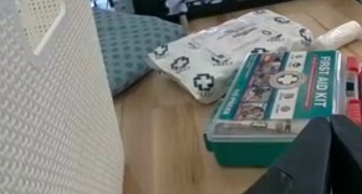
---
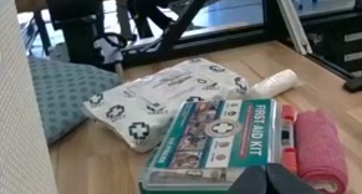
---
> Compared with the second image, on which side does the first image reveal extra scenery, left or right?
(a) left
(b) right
(a) left
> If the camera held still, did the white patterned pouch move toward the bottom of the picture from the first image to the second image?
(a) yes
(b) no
(a) yes
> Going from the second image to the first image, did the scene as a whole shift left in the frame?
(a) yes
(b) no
(b) no
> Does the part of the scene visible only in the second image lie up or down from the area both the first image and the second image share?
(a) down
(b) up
(b) up
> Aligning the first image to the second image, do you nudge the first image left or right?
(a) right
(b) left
(b) left
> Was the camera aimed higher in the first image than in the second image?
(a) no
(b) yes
(a) no
